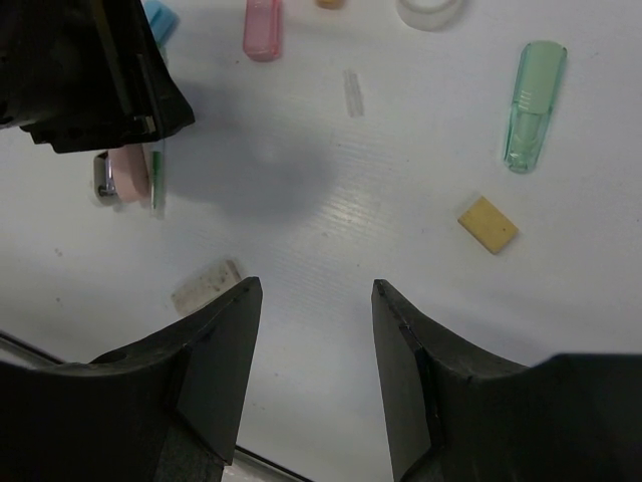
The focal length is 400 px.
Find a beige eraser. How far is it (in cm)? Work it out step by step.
Position in the image: (492, 228)
Edges: (469, 207), (507, 243)
Apparent span = √((507 - 469)² + (243 - 207)²) = 52 px
Real span ≈ 3.3 cm
Distance from the camera = focal length × real span / apparent span = 400 × 3.3 / 52 = 25.4 cm
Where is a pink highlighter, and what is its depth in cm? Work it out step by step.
Position in the image: (262, 37)
Edges: (245, 31), (280, 31)
Apparent span = 280 - 245 = 35 px
Real span ≈ 2.7 cm
Distance from the camera = focal length × real span / apparent span = 400 × 2.7 / 35 = 30.9 cm
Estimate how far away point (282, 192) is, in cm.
29.7
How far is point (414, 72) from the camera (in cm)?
28.2
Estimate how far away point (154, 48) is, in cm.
24.8
